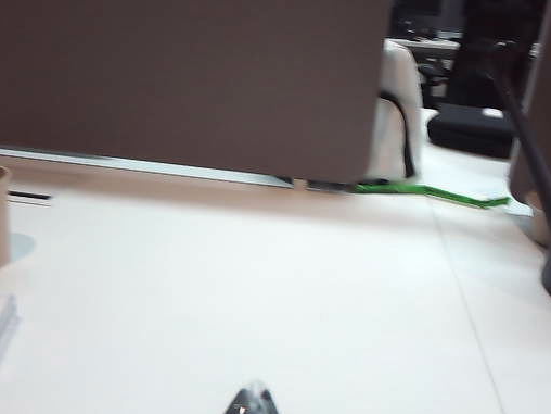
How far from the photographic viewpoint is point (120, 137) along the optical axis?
74.9 centimetres

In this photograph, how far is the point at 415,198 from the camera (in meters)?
0.76

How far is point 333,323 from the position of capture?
45.7cm

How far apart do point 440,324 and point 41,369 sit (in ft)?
1.13

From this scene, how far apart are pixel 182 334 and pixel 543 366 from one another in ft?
1.03

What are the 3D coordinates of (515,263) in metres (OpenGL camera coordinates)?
(0.290, -0.068, -0.585)

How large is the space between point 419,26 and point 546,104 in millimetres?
3577

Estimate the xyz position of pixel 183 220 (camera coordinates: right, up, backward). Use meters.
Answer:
(-0.116, -0.016, -0.634)

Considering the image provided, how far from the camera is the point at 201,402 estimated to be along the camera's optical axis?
1.194 ft

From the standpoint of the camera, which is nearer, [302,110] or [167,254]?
[167,254]

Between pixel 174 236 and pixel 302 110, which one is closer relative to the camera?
pixel 174 236

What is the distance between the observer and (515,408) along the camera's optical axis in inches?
14.73

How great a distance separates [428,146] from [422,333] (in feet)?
2.17

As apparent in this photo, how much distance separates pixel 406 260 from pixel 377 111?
0.739 ft

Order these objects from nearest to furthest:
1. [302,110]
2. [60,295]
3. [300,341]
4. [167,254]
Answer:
[300,341], [60,295], [167,254], [302,110]

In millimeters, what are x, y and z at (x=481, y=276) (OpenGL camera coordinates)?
(234, -79, -553)

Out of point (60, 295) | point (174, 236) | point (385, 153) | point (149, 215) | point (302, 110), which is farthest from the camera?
point (385, 153)

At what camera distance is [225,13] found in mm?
651

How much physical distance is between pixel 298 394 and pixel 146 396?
11.1cm

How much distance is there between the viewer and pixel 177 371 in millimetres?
392

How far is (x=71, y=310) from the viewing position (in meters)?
0.45

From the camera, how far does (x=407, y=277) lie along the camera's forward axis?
1.774 feet

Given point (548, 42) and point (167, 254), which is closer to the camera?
point (167, 254)
